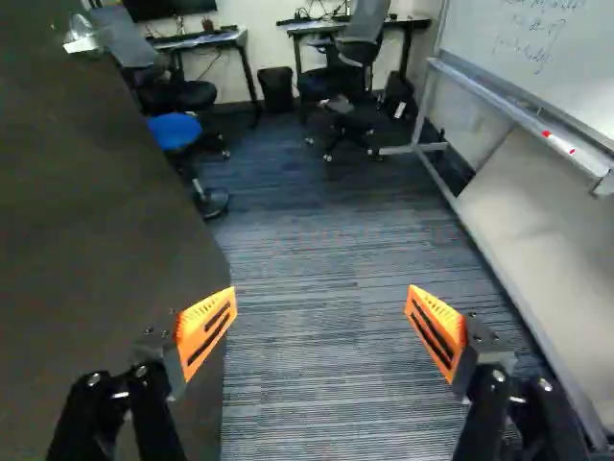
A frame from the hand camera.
Let me check the distance from the whiteboard at (x=566, y=57) to the carpet at (x=308, y=288).
Answer: 123.0cm
camera distance: the blue stool at (x=176, y=131) less than the whiteboard at (x=566, y=57)? (yes/no)
Answer: no
How much distance separates the camera from the door at (x=106, y=220)?
Answer: 47.0cm
The point at (x=118, y=299) or the carpet at (x=308, y=288): which one is farther away from the camera?
Answer: the carpet at (x=308, y=288)
please estimate depth for the point at (x=384, y=142)
Answer: 208.6cm
which one is more distant the point at (x=444, y=110) or the point at (x=186, y=73)
Answer: the point at (x=186, y=73)
Tell me if the point at (x=289, y=149) is beyond 88cm from the camera. (yes/no)
Answer: yes
